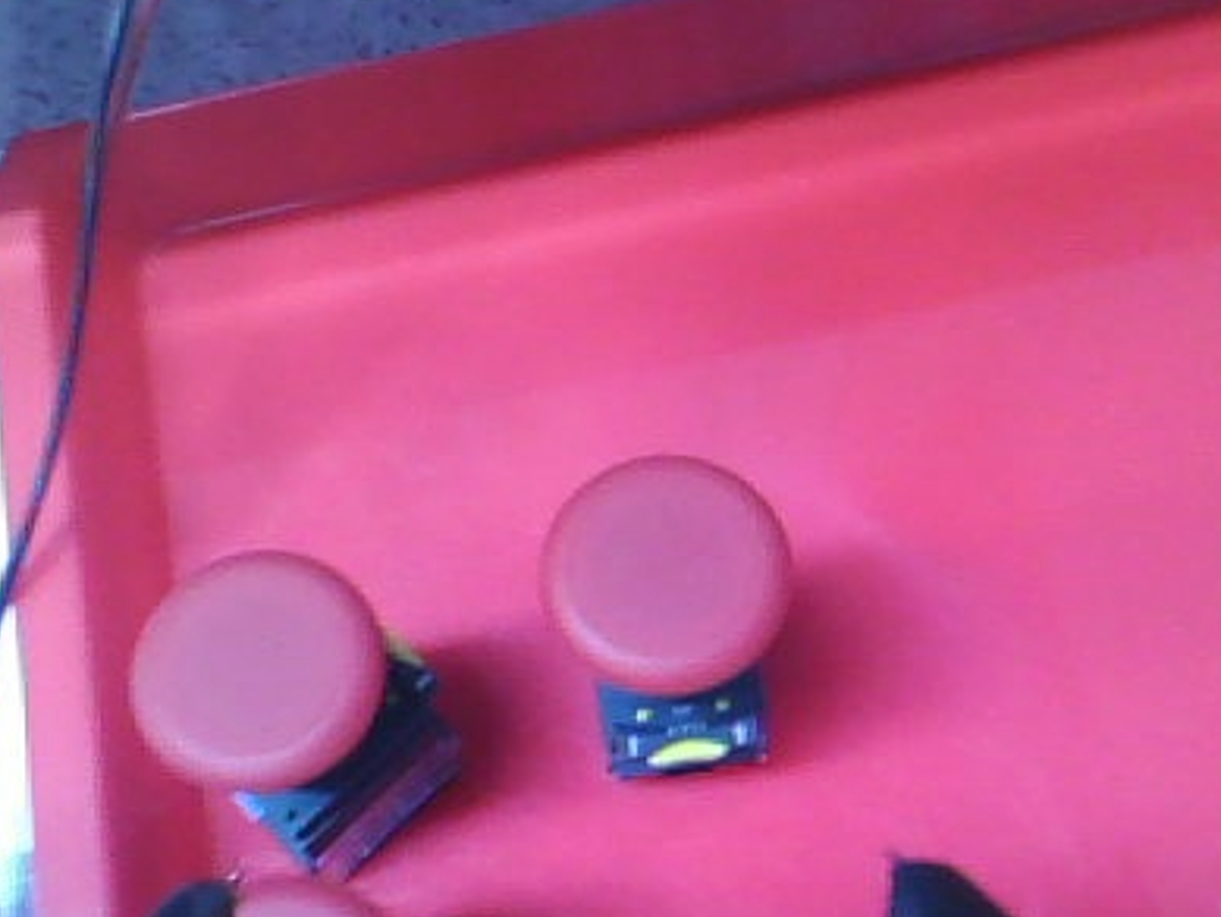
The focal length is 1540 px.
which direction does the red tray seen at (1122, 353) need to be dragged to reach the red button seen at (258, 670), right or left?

Left

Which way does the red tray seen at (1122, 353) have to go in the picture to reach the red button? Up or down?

Down

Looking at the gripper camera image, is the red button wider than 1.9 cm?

Yes

